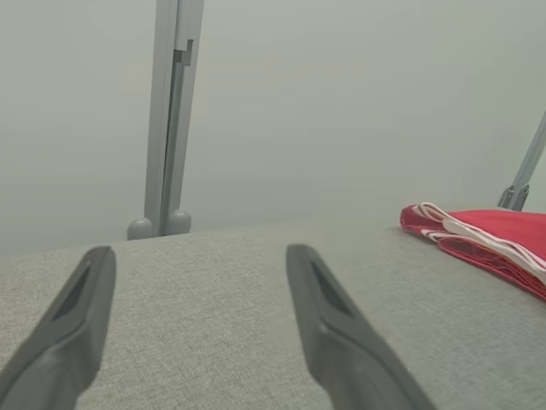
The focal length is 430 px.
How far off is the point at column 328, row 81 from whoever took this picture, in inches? 29.5
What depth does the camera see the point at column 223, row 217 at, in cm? 74.2
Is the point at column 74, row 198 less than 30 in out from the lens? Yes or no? yes
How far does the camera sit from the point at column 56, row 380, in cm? 6.4
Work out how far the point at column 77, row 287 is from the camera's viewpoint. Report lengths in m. 0.082
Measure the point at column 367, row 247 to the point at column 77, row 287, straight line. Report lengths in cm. 33.7
